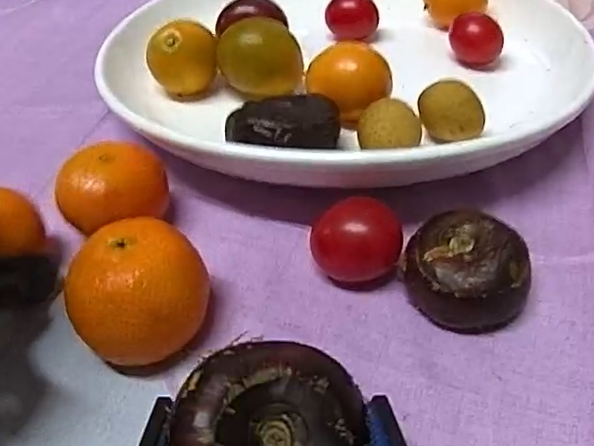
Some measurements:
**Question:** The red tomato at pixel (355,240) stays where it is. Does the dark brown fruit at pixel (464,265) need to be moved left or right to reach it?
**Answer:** Left

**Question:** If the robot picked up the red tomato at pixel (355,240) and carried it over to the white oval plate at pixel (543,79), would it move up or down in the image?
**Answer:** Up

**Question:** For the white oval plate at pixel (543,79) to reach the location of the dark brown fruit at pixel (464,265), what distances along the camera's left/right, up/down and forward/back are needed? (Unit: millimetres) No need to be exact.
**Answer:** Left: 80 millimeters, down: 97 millimeters, back: 86 millimeters

